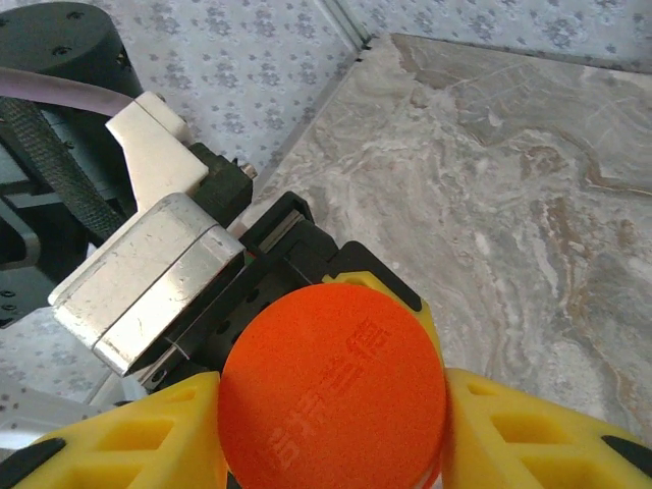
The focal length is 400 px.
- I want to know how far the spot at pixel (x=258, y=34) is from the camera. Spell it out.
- Twenty-eight inches
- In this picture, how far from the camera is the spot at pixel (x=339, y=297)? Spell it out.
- Four inches
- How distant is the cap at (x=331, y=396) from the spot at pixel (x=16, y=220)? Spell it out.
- Seven inches
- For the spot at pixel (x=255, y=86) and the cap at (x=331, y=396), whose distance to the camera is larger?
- The spot at pixel (x=255, y=86)
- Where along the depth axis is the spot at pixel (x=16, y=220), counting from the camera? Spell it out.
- Seven inches
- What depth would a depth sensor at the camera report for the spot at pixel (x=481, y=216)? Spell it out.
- Nineteen inches
